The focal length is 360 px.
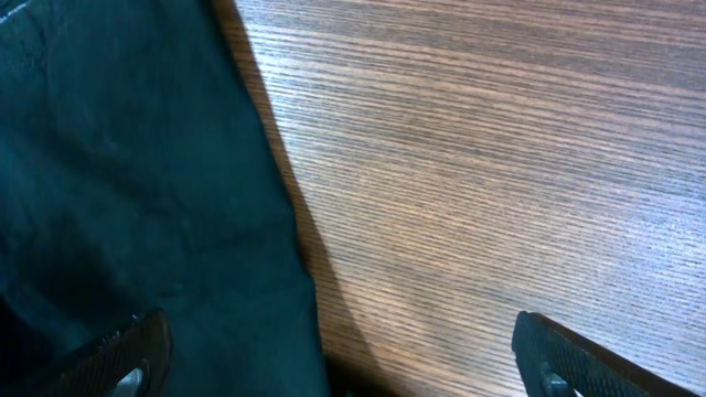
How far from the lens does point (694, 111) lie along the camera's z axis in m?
0.13

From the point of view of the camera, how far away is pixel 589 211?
0.14 m

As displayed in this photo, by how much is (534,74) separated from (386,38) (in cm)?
6.1

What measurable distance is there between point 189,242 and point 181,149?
1.92 inches

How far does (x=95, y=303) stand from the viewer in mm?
208

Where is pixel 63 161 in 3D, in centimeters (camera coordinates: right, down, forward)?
(-15.8, -2.0, 19.6)

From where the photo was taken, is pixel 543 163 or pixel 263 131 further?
pixel 263 131

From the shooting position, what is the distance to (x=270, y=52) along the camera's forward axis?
0.535 ft

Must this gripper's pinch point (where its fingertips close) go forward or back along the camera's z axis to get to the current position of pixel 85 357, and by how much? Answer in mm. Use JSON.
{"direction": "back", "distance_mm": 30}

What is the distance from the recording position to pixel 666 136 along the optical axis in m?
0.14

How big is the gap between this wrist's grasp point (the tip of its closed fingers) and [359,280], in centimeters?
7.8

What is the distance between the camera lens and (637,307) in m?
0.15

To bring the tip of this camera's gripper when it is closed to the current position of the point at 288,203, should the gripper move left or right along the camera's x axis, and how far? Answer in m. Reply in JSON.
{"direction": "left", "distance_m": 0.029}

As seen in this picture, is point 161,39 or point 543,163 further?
point 161,39

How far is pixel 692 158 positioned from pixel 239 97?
187 millimetres

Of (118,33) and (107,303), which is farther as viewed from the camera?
(107,303)

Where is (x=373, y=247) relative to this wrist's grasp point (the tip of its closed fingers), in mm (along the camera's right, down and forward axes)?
(11, -11, 73)

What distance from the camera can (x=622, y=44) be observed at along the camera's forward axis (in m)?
0.13

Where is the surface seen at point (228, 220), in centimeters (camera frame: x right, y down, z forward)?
(-6.1, 1.2, 18.1)

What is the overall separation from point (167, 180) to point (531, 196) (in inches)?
6.87

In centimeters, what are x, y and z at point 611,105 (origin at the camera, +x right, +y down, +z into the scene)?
(10.1, -3.6, 13.7)

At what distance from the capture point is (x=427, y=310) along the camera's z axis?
167mm

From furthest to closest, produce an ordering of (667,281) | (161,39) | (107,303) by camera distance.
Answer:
(107,303) → (161,39) → (667,281)

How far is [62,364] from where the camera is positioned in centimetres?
6.3

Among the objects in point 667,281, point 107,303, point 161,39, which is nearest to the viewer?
point 667,281

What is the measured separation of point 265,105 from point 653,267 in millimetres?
179

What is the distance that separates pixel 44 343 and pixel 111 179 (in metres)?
0.12
